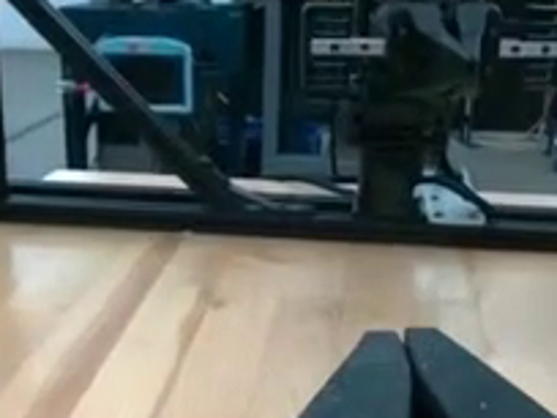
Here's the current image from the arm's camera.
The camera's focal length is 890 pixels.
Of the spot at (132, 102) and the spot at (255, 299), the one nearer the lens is the spot at (255, 299).
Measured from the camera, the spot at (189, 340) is 56.6 cm away.
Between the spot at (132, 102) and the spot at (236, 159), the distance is 220.0 cm.
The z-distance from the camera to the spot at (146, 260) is 70.3 cm.
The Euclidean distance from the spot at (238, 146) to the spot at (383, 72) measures 238.0 cm.
